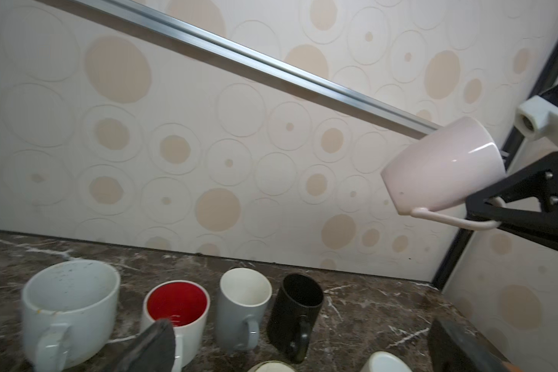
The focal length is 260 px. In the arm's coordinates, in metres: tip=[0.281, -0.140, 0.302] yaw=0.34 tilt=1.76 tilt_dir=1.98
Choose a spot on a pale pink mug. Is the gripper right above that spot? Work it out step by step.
Pale pink mug: at (444, 171)
Spot straight below the gripper: below the image
Error right in the image: about 0.127 m
Error up in the image: about 0.169 m
Image right, in the arm's axes = (cos(yaw), sin(yaw)) = (cos(0.34), sin(0.34)) = (0.943, 0.333)
Image up, in the arm's axes = (-sin(yaw), cos(yaw)) = (-0.333, 0.943)
Move = error right * image right + error up * image up = 0.127 * (0.943, 0.333) + 0.169 * (-0.333, 0.943) = (0.063, 0.202) m
Target = tip + move = (0.281, -0.140) + (0.063, 0.202) = (0.344, 0.062) m
Distance to move = sqrt(0.063^2 + 0.202^2) = 0.212 m
Lined up (within 0.02 m)? 0.212 >= 0.02, so no
